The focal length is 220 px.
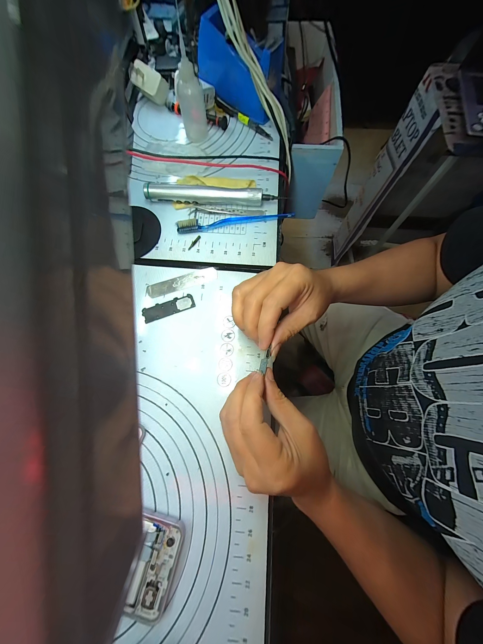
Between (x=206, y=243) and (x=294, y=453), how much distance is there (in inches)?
10.84

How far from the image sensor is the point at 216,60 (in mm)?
365

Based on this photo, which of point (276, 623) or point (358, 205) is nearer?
point (276, 623)

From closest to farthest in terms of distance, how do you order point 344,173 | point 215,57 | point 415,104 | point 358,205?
point 215,57 < point 415,104 < point 358,205 < point 344,173

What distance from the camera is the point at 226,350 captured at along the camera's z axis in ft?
0.899

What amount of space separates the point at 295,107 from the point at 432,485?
2.279 feet

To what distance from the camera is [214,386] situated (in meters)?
0.263

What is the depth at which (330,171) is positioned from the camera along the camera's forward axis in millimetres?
429

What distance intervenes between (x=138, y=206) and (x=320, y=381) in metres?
0.546

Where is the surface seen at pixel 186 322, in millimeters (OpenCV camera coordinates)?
(-72, 1, 282)

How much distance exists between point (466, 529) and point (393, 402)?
0.121 m

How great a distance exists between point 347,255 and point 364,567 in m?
1.029

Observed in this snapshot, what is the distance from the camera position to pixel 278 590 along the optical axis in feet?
1.533

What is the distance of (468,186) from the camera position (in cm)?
76.8

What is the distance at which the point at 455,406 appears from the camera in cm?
21.1

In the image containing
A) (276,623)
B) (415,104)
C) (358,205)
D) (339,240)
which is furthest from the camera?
(339,240)

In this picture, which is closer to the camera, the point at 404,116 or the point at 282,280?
the point at 282,280

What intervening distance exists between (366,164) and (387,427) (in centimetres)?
150.7

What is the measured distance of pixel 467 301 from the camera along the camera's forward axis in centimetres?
22.3

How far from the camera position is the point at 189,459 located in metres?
0.243

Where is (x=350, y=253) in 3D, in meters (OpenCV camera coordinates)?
(0.496, -0.316, 1.003)

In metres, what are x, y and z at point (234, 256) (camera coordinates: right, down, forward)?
(-0.011, -0.093, 0.310)

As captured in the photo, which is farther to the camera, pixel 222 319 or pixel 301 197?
pixel 301 197
